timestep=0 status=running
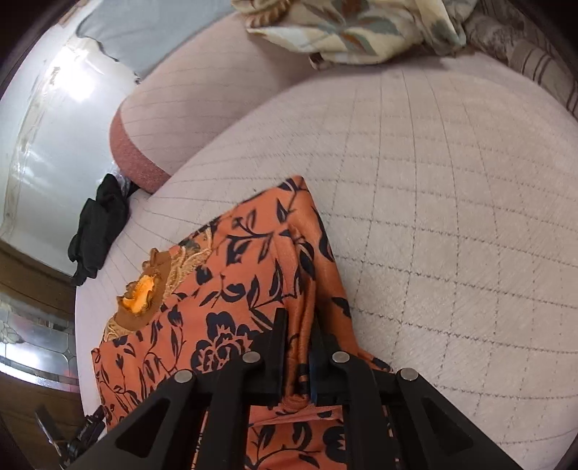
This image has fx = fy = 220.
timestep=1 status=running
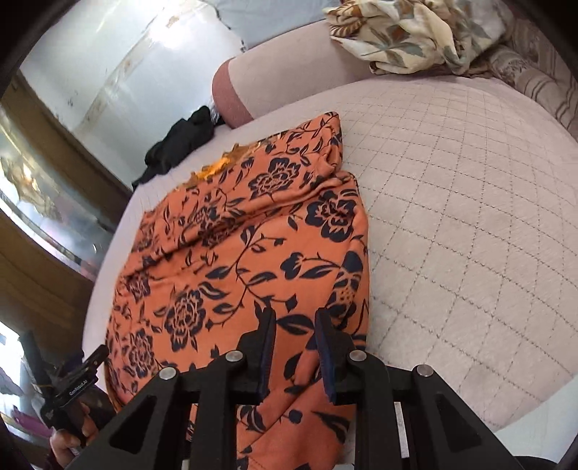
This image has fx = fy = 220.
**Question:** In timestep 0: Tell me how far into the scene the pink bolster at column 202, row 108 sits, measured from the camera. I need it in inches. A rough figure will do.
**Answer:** 12 inches.

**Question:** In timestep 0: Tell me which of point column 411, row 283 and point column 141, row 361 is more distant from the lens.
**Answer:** Point column 141, row 361.

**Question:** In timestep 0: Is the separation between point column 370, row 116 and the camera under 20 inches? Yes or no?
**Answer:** Yes.

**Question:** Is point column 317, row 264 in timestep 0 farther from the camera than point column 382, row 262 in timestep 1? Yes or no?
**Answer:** No.

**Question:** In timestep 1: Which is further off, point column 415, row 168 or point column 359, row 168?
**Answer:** Point column 359, row 168.

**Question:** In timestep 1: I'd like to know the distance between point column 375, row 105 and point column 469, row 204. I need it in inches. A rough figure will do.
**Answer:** 10 inches.

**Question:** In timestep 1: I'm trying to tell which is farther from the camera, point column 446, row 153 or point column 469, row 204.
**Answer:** Point column 446, row 153.

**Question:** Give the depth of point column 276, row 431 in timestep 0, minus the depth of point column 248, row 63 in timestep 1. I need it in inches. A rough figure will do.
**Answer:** -12 inches.

